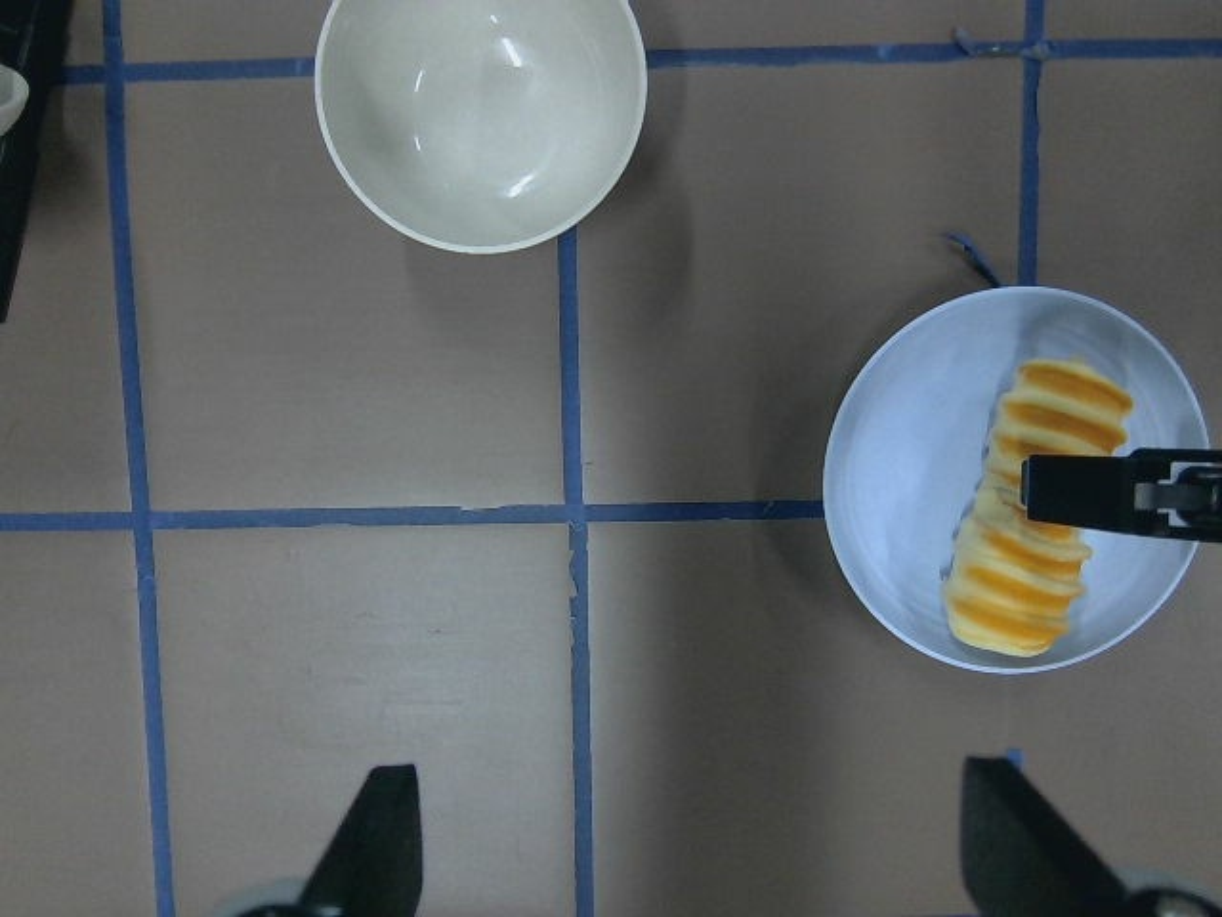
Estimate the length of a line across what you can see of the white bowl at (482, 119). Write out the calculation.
Actual span ≈ 14.5 cm
Edge pixels: (321, 127), (640, 127)
Span in the image = 640 - 321 = 319 px
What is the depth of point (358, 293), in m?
0.481
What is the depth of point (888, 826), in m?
0.501
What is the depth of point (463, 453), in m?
0.487
